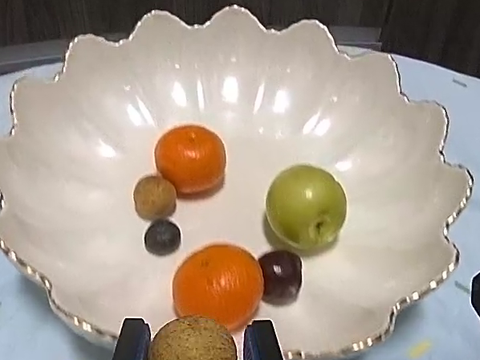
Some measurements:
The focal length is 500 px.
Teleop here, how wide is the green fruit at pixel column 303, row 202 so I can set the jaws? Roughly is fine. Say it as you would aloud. Two inches.
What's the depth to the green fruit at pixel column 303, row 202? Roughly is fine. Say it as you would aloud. Eleven inches.
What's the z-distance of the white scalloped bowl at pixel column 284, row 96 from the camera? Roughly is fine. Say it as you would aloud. Fourteen inches.
